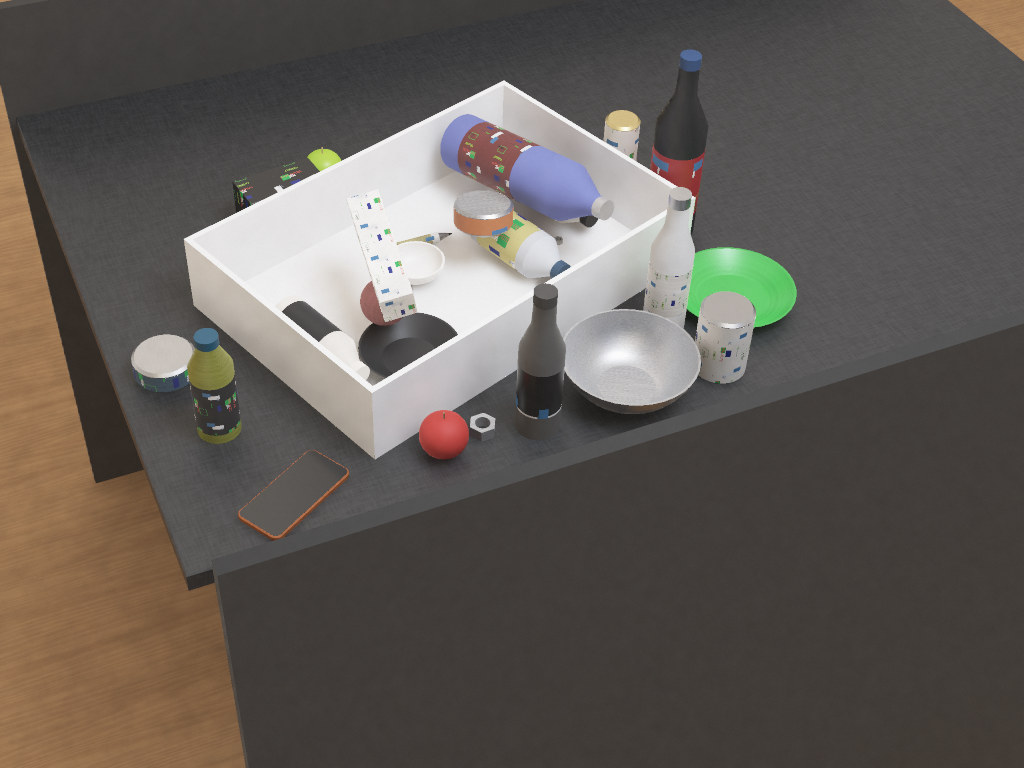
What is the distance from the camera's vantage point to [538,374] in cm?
188.9

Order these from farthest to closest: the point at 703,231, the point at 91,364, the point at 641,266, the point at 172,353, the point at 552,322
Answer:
the point at 91,364 > the point at 703,231 > the point at 641,266 > the point at 172,353 > the point at 552,322

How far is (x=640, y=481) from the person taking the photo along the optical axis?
5.072ft

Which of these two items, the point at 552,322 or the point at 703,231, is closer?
the point at 552,322

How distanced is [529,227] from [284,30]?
0.674m

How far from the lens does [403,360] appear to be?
2.063 metres

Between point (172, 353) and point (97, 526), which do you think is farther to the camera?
point (97, 526)

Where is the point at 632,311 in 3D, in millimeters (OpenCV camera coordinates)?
(165, -100, 2072)

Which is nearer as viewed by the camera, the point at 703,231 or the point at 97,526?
the point at 703,231

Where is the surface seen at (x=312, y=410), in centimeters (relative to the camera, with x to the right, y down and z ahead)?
(-26.4, 3.5, 199.8)

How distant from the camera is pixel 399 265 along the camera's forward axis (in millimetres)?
1999

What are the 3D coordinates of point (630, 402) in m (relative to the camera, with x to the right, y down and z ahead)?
(0.159, 0.025, 2.023)

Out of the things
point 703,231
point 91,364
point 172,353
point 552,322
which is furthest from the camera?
point 91,364

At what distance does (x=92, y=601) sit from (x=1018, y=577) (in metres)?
1.689

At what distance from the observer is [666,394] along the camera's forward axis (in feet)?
6.649

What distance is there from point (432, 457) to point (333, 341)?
0.689ft

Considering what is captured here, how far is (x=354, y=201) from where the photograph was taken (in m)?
2.065

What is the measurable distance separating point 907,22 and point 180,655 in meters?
1.767

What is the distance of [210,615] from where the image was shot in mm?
2840

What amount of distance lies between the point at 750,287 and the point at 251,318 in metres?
0.722

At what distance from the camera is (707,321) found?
199.4 centimetres

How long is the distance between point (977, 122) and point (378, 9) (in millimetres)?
1037

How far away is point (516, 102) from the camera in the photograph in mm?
2352
